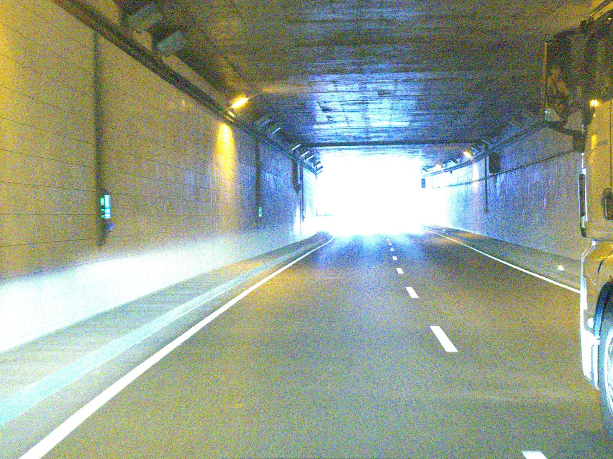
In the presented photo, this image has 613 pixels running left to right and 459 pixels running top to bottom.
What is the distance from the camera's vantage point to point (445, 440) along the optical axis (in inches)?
343

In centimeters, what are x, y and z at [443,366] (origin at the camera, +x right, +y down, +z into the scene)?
(134, 133, 1278)

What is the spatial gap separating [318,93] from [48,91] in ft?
70.4

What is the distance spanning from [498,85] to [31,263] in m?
22.5

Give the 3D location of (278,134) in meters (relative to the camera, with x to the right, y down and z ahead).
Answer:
(-0.97, -3.31, 46.03)

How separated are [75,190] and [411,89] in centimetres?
2024

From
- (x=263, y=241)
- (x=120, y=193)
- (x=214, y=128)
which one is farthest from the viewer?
(x=263, y=241)

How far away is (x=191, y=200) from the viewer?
24.9 meters

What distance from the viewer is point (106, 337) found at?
46.0 ft

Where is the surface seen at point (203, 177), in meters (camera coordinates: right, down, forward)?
(-2.10, -1.06, 26.87)

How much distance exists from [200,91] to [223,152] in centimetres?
461

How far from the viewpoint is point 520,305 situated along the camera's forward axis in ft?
68.5

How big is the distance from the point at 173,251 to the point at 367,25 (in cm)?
507

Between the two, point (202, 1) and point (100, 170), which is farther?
point (202, 1)

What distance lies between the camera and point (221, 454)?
8128 millimetres

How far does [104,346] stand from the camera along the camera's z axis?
13023 mm

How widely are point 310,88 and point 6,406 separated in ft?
81.9

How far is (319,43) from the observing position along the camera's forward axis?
80.4 ft

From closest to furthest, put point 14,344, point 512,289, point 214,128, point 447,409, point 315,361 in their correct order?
1. point 447,409
2. point 14,344
3. point 315,361
4. point 512,289
5. point 214,128

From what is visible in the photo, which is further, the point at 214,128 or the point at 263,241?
the point at 263,241

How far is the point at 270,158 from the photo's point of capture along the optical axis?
42775 millimetres

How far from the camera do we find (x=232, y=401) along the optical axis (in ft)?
34.3

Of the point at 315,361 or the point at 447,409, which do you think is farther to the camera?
the point at 315,361
